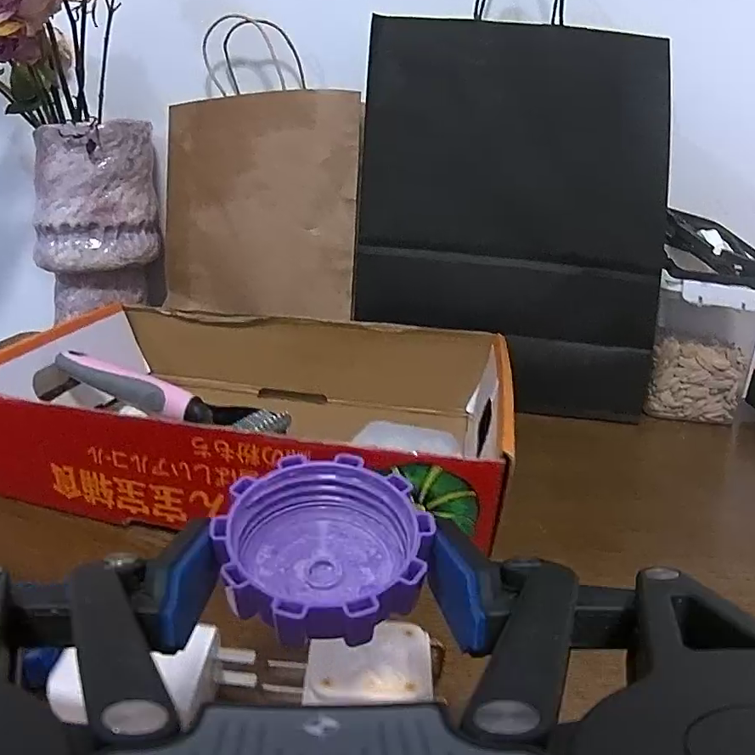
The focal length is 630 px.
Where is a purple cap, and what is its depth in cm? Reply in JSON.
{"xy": [322, 550], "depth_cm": 14.4}
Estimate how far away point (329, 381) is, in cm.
51.2
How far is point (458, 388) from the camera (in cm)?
48.6
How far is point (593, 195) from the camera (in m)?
0.448
